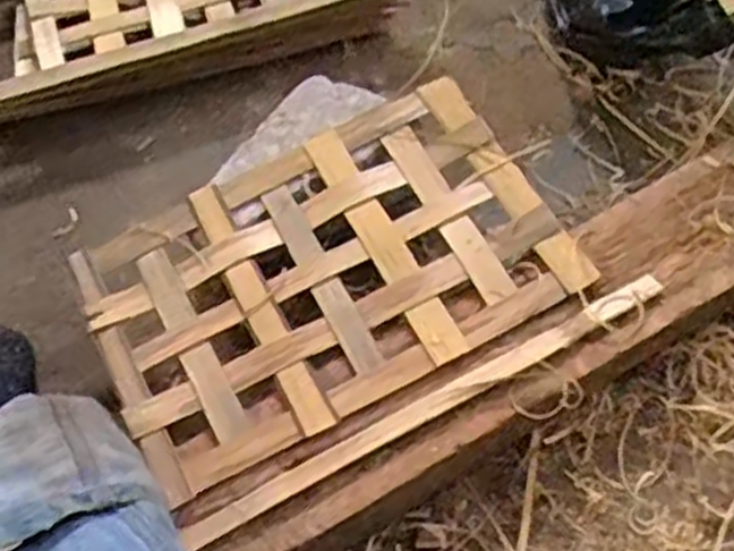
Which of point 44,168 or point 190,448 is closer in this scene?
point 190,448

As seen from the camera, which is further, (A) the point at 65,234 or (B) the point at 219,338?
(A) the point at 65,234

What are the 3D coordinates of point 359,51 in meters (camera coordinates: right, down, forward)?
(-0.007, -0.220, 0.868)

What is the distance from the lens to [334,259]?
68.4 centimetres

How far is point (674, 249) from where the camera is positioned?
0.666 meters

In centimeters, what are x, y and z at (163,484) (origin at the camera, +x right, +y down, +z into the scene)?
(-13.9, 14.3, 61.2)

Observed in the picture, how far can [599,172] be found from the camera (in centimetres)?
76.6

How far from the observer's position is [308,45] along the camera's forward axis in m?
0.868

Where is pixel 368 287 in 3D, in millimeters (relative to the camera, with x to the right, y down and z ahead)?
(1, 9, 703)

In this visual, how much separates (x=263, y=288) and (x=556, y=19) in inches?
15.87

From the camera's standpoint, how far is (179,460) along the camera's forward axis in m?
0.622

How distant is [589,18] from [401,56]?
0.187 metres

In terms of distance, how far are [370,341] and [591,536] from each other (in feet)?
0.681

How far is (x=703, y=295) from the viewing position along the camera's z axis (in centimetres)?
63.1

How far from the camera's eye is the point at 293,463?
0.613 m

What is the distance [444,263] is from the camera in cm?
67.4

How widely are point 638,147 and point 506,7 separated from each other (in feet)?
0.687

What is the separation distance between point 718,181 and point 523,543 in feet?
1.052

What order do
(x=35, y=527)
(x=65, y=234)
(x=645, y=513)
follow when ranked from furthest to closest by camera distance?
1. (x=65, y=234)
2. (x=645, y=513)
3. (x=35, y=527)

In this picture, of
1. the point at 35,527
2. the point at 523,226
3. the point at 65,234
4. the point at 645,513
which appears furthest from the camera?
the point at 65,234

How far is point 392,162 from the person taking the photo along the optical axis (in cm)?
71.7

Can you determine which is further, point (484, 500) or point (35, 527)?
point (484, 500)

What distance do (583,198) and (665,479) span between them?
0.821 ft
